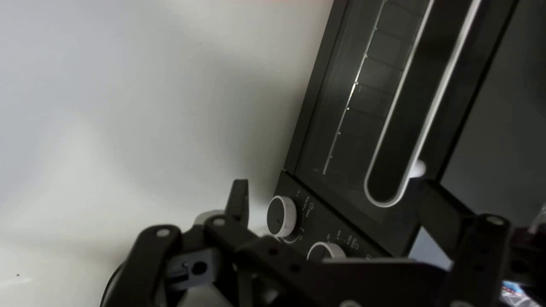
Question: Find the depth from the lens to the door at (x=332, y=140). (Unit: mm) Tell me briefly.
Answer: The door at (x=332, y=140) sits about 306 mm away.

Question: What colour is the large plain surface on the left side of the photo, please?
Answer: White or off-white

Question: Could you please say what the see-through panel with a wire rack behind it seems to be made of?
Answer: Glass

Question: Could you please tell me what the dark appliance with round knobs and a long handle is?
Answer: It looks like a toaster oven.

